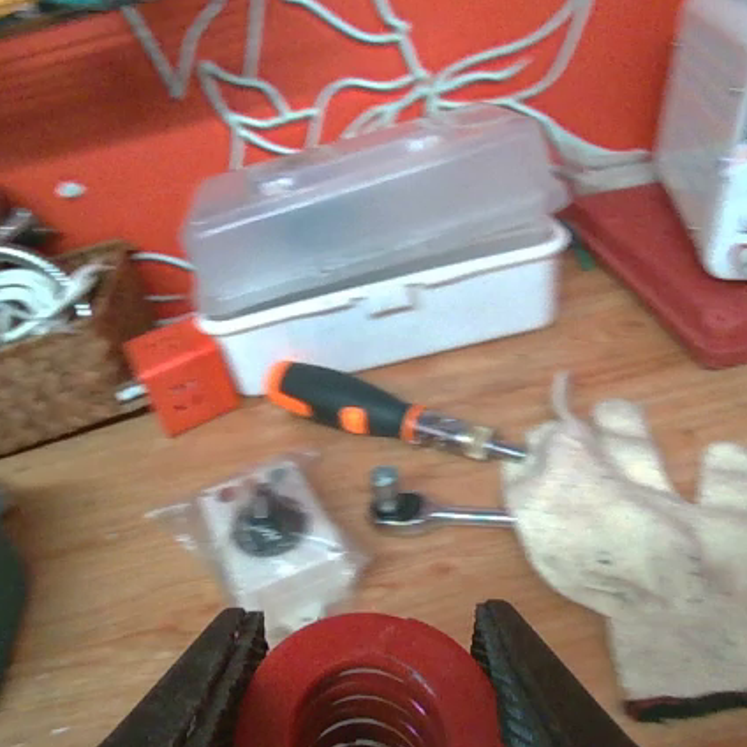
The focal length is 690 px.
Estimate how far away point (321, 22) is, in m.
0.546
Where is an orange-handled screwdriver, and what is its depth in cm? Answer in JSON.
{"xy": [325, 395], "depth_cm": 45.5}
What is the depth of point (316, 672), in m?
0.083
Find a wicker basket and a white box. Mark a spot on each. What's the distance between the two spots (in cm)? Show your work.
Wicker basket: pixel (4, 400), depth ≈ 48.7 cm
White box: pixel (488, 291), depth ≈ 48.6 cm
Gap in the image plane ≈ 35.5 cm
Depth gap = 48.7 − 48.6 = 0.1 cm
Total distance = √(gap in the image plane² + depth gap²) = √(35.5² + 0.1²) = 35.5 cm
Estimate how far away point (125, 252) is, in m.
0.609
